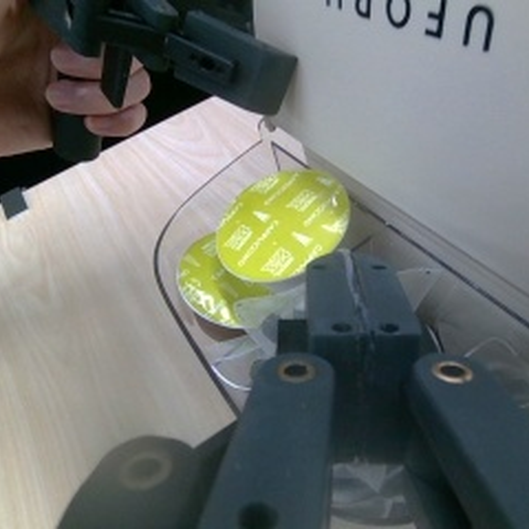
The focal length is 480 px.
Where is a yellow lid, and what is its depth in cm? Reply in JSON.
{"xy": [285, 219], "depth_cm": 17.6}
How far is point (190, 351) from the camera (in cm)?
28.9
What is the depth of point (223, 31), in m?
0.157
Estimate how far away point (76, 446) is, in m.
0.262
